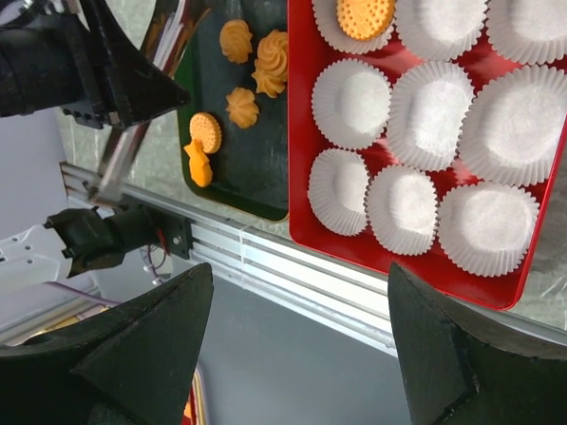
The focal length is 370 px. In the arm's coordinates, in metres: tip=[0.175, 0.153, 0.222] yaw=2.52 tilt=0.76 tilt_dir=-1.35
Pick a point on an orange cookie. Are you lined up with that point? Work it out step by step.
Orange cookie: pixel (205, 130)
Spot straight below the gripper: (453, 169)
Offset right in the image ≈ -0.289 m
Offset up in the image ≈ 0.010 m
Image right, in the arm's axes = (cos(yaw), sin(yaw)) = (cos(2.52), sin(2.52)) = (-0.813, 0.582)
Image up, in the arm's axes = (-sin(yaw), cos(yaw)) = (-0.582, -0.813)
Move = offset right × image right + offset up × image up = -0.289 × (-0.813, 0.582) + 0.010 × (-0.582, -0.813) = (0.229, -0.176) m
Goal = tip + move = (0.175, 0.153) + (0.229, -0.176) = (0.404, -0.023) m
Distance to move = √(0.229² + (-0.176)²) = 0.289 m
Lined up (within 0.02 m)? 0.289 ≥ 0.02, so no
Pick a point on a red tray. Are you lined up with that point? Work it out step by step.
Red tray: pixel (311, 54)
Spot straight below the gripper: (453, 169)
Offset right in the image ≈ -0.120 m
Offset up in the image ≈ 0.087 m
Image right, in the arm's axes = (cos(yaw), sin(yaw)) = (cos(2.52), sin(2.52)) = (-0.813, 0.582)
Image up, in the arm's axes = (-sin(yaw), cos(yaw)) = (-0.582, -0.813)
Move = offset right × image right + offset up × image up = -0.120 × (-0.813, 0.582) + 0.087 × (-0.582, -0.813) = (0.047, -0.141) m
Goal = tip + move = (0.175, 0.153) + (0.047, -0.141) = (0.222, 0.012) m
Distance to move = √(0.047² + (-0.141)²) = 0.149 m
Lined up (within 0.02 m)? 0.149 ≥ 0.02, so no
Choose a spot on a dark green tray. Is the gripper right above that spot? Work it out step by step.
Dark green tray: pixel (250, 164)
Spot straight below the gripper: (453, 169)
Offset right in the image ≈ -0.232 m
Offset up in the image ≈ -0.026 m
Image right, in the arm's axes = (cos(yaw), sin(yaw)) = (cos(2.52), sin(2.52)) = (-0.813, 0.582)
Image up, in the arm's axes = (-sin(yaw), cos(yaw)) = (-0.582, -0.813)
Move = offset right × image right + offset up × image up = -0.232 × (-0.813, 0.582) + (-0.026) × (-0.582, -0.813) = (0.204, -0.114) m
Goal = tip + move = (0.175, 0.153) + (0.204, -0.114) = (0.379, 0.039) m
Distance to move = √(0.204² + (-0.114)²) = 0.234 m
Lined up (within 0.02 m)? 0.234 ≥ 0.02, so no
